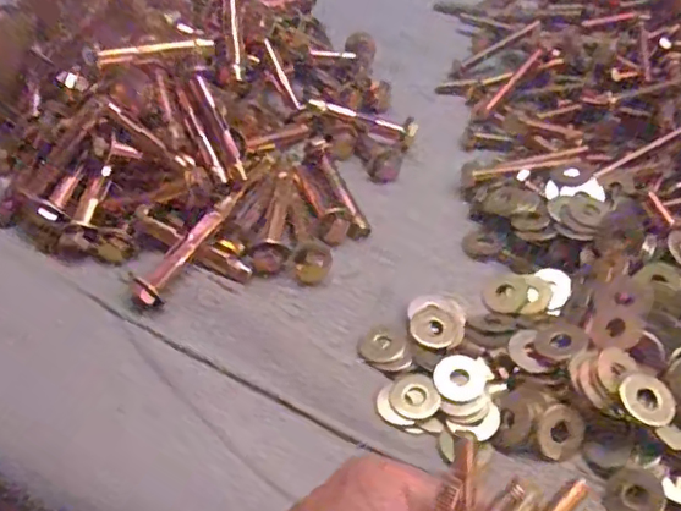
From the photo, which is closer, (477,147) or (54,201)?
(54,201)

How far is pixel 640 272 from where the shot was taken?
0.299 meters

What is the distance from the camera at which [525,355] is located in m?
0.290

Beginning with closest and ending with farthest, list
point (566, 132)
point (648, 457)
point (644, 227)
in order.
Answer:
point (648, 457) → point (644, 227) → point (566, 132)

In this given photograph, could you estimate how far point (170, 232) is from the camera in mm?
328

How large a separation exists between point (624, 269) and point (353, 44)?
236mm

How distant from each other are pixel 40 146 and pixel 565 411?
27.3 cm

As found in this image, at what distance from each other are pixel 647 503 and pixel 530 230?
0.444ft

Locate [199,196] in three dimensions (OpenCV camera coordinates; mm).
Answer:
(-67, -28, 329)

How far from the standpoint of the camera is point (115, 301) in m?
0.315

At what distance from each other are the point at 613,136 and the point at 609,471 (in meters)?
0.193

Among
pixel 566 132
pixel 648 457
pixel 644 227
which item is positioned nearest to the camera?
pixel 648 457

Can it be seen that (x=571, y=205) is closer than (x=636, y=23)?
Yes

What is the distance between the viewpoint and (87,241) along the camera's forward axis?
327mm

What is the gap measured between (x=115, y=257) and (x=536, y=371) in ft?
0.648

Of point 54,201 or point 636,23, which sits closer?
point 54,201

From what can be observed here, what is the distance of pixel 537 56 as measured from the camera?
41.9cm

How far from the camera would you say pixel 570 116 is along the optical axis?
1.298ft

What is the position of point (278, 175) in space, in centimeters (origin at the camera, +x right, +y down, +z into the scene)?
(-3.3, -4.2, 36.5)

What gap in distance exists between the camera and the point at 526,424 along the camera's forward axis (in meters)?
0.274

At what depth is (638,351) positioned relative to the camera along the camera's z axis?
0.275 m

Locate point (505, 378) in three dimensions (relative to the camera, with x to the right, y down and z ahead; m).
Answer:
(0.069, 0.051, 0.288)

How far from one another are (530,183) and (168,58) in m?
0.191
